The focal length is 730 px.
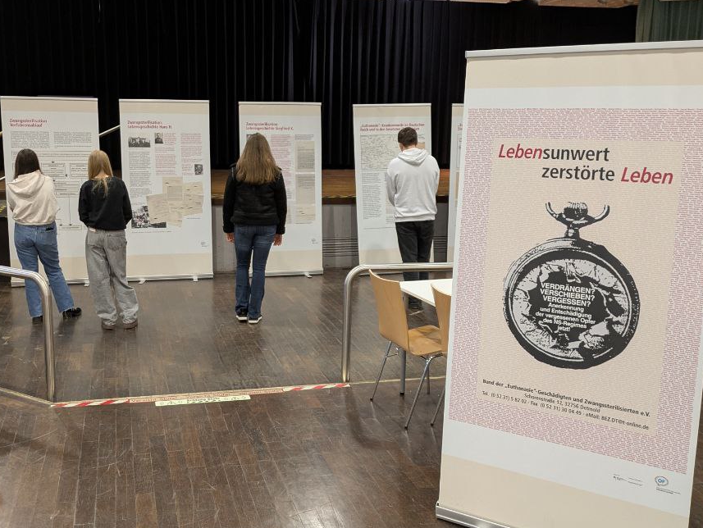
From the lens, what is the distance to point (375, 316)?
6525 mm

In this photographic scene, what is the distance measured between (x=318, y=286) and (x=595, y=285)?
512 cm

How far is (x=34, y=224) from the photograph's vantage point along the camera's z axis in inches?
226

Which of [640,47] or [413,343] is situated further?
[413,343]

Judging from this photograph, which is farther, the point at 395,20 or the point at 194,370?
the point at 395,20

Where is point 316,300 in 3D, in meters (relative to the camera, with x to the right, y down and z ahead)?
(-0.35, 0.36, 7.06)

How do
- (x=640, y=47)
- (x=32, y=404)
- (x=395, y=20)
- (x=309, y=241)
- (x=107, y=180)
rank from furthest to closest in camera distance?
(x=395, y=20), (x=309, y=241), (x=107, y=180), (x=32, y=404), (x=640, y=47)

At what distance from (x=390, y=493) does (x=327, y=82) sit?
37.1 ft

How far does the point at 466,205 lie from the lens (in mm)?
2939

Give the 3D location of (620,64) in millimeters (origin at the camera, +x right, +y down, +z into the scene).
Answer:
(918, -685, 2544)

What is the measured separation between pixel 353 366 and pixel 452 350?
2.18 metres

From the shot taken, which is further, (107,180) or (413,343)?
(107,180)

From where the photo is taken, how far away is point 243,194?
19.0 ft

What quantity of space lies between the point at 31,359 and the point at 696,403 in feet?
14.0

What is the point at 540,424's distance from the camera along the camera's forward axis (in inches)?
112

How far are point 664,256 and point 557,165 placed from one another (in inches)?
19.2

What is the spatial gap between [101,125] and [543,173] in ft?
35.7

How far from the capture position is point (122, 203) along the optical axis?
562cm

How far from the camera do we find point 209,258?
782 centimetres

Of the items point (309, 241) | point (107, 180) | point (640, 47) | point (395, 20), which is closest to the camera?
point (640, 47)

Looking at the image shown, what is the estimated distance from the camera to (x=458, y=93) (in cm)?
1478

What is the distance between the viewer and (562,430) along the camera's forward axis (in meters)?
2.82

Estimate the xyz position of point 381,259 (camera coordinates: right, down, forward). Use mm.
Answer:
(338, -51, 8287)
